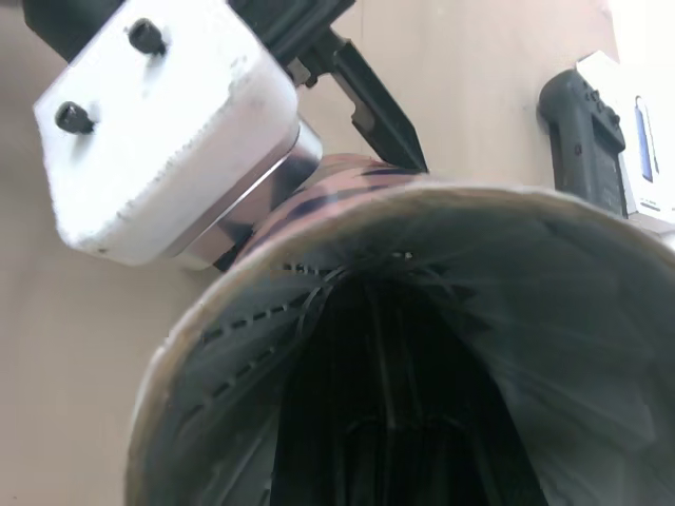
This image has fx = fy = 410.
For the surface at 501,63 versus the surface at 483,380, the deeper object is the surface at 501,63.
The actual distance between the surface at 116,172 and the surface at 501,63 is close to 38.8 cm.
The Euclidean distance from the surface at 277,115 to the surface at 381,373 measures 4.4 cm.
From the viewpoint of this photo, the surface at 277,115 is 6.7 cm away.
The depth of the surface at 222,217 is 7.8 cm.
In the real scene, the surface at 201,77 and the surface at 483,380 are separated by 6.4 cm, point to point.
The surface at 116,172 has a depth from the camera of 6.8 cm.
